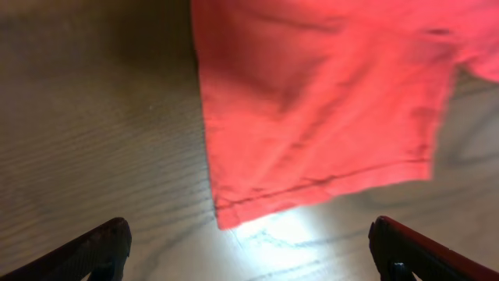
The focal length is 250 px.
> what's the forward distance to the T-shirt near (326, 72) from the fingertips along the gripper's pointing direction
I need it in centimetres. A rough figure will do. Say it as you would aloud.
Fourteen centimetres
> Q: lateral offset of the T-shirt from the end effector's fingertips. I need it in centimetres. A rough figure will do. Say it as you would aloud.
Six centimetres to the right
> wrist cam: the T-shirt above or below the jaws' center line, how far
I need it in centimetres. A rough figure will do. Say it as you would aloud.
Three centimetres up
